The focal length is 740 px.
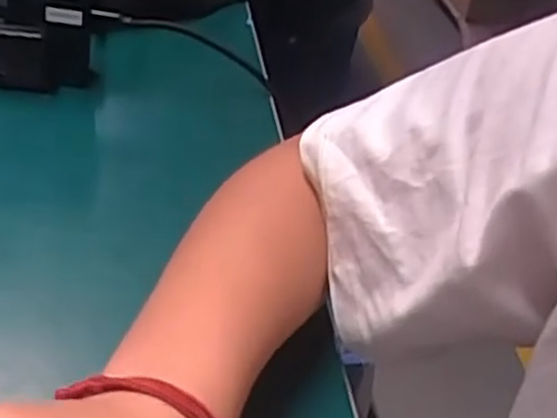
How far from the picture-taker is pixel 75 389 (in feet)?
0.789

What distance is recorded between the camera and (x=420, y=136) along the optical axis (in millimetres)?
302

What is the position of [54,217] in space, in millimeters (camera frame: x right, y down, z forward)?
(-134, 5, 436)

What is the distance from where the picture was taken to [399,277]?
1.014 feet

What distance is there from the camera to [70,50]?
1.733ft

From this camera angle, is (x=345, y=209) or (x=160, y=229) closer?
(x=345, y=209)

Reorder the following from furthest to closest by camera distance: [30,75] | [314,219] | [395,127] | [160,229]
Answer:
[30,75] > [160,229] > [314,219] > [395,127]

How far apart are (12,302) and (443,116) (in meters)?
0.241

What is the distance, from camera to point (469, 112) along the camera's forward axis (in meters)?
0.283

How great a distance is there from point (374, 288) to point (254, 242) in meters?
0.057

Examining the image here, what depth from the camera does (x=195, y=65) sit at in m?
0.551

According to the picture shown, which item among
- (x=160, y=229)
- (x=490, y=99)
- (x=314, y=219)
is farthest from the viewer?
(x=160, y=229)

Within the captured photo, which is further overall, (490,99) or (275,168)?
(275,168)

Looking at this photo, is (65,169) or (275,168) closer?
(275,168)

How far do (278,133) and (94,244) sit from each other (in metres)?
0.216

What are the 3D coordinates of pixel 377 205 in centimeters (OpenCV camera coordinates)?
(4.2, -0.1, 31.6)

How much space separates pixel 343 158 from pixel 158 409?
148 millimetres

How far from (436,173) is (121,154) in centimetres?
26.8

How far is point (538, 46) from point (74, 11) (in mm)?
344

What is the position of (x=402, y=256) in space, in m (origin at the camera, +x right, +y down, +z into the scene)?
(0.051, 0.019, 0.308)

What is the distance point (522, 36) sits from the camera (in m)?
0.278

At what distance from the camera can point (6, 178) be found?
0.452m

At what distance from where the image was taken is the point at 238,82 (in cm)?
56.9
